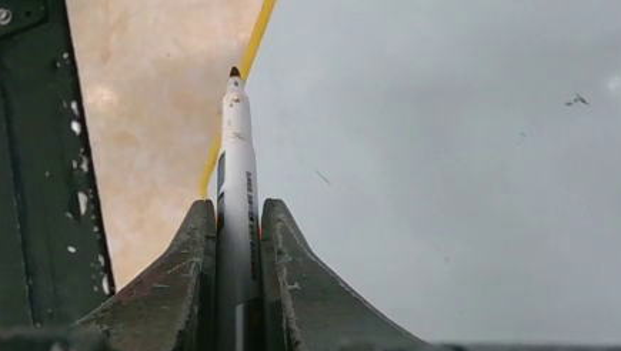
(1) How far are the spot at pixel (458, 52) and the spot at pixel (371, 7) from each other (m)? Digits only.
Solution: 0.042
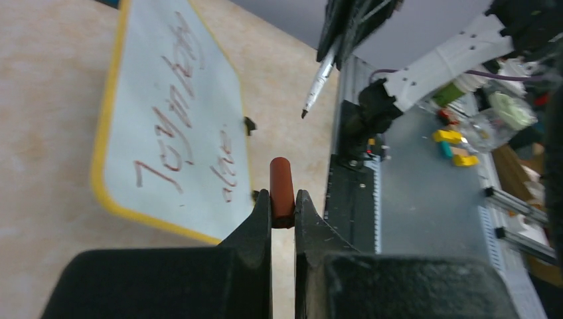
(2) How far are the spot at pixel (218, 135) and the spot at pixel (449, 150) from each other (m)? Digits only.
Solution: 0.702
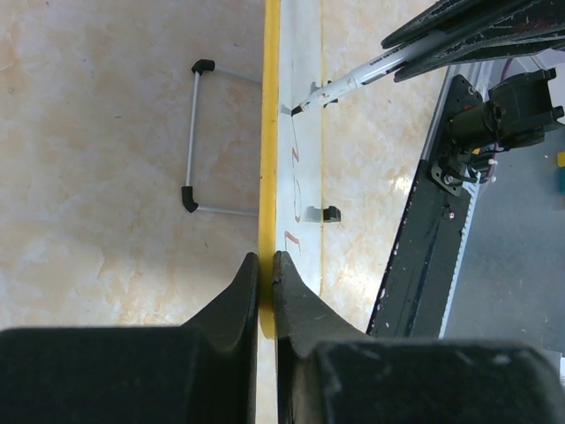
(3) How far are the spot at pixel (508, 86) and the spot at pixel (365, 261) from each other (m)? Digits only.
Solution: 0.284
